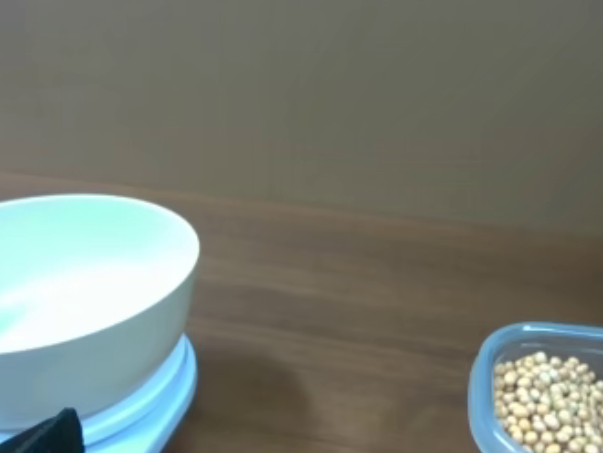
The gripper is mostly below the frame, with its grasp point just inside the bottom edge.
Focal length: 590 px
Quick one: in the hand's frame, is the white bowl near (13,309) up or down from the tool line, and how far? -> down 12.4cm
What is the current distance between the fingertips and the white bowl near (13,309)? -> ~34.9cm
